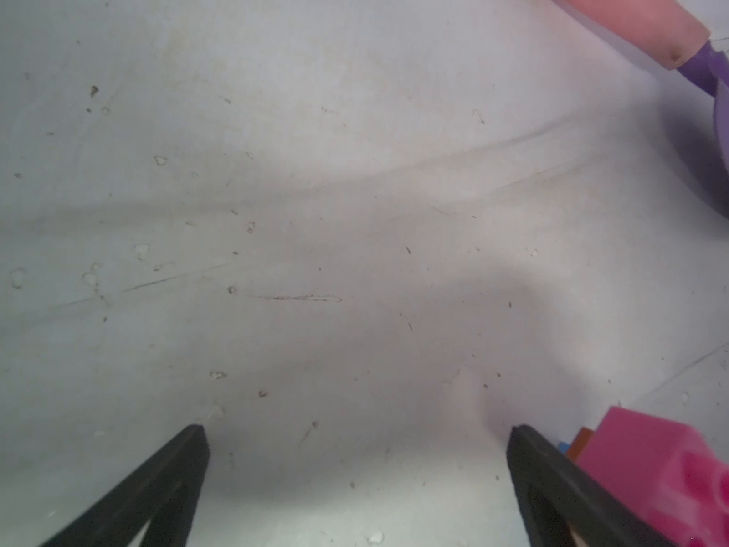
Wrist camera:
What is the Euclidean distance between the table at <452, 332> and the spot at <314, 105>?
It's about 10.0 cm.
closest to cam between the spot at <183, 198> and the spot at <490, 152>?
Closer: the spot at <183, 198>
What depth would a depth sensor at the camera report for the table at <452, 332>?
Around 12.3 cm.
depth of the spot at <114, 259>
Maybe 9.9 cm.
Which is at a greater distance from the camera, the spot at <314, 105> or the spot at <624, 378>?
The spot at <624, 378> is more distant.
How far off is the spot at <114, 259> from the spot at <325, 344>?
Around 7.3 cm.
